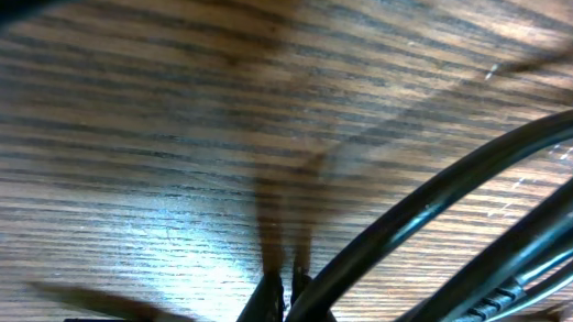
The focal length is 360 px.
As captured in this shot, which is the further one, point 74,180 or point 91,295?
point 91,295

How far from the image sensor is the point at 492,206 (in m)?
0.087

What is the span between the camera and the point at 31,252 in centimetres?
7.8

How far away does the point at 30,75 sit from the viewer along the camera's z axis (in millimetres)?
54

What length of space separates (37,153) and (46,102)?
11 millimetres

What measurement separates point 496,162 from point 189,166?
0.061 m

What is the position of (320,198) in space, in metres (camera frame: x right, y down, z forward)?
(0.007, 0.008, 0.078)

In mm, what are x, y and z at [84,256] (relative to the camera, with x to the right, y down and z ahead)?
(-46, 22, 81)

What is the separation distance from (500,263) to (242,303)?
6.8 cm

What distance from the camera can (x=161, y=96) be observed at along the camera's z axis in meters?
0.059

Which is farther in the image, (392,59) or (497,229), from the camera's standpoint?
(497,229)

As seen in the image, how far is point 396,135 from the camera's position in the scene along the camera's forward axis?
70mm

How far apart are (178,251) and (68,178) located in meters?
0.029

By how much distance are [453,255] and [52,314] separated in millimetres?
110

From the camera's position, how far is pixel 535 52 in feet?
0.201

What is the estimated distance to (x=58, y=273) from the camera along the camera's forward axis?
8.4 cm

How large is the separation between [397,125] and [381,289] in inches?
2.36

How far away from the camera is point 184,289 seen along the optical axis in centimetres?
9.4

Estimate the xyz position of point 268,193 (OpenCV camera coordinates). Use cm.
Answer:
(-0.4, 0.7, 7.6)

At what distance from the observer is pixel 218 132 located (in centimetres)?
6.4

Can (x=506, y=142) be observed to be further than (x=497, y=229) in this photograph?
No
